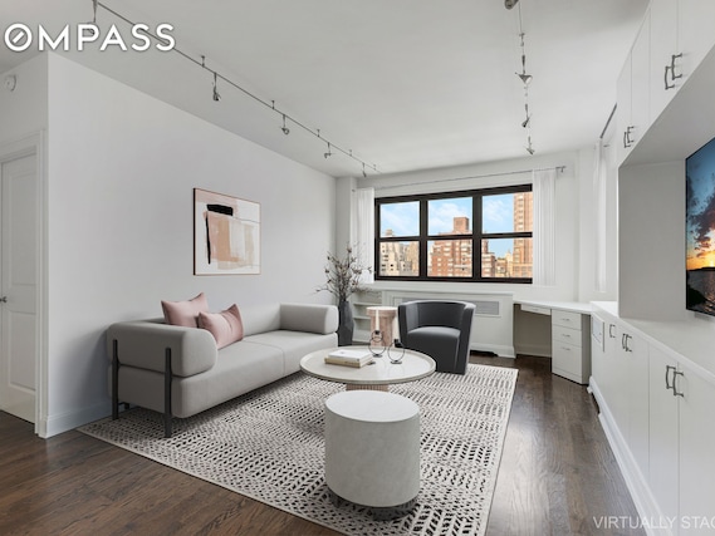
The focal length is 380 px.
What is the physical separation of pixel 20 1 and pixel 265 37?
1348 mm

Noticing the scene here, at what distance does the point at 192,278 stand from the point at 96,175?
1.21 m

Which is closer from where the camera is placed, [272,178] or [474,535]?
[474,535]

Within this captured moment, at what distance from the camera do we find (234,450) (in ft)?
7.75

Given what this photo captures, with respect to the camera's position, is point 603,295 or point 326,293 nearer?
point 603,295

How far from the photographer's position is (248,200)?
14.2 feet

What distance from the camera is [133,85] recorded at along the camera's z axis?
3053 millimetres

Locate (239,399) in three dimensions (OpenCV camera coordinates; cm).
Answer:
(-103, 114, 324)

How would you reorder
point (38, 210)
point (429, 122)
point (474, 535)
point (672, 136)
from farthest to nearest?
point (429, 122)
point (38, 210)
point (672, 136)
point (474, 535)

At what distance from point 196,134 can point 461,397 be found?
11.6 feet

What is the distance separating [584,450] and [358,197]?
461cm

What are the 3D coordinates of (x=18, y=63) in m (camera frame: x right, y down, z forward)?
(-2.50, -1.51, 2.72)

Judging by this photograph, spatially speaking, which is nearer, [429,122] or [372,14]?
[372,14]

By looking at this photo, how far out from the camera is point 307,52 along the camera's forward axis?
258 cm

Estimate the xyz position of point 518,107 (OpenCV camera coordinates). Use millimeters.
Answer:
(1474, -1478, 3469)

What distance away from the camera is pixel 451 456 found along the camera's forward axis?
231cm

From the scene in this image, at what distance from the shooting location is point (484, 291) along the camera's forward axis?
5134mm

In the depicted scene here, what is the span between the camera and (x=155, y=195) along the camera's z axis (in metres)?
3.30

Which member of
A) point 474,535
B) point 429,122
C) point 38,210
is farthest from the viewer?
point 429,122

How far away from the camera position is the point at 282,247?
493 centimetres

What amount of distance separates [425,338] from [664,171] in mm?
2490

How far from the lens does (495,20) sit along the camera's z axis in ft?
7.40

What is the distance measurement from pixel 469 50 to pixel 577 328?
2854 mm
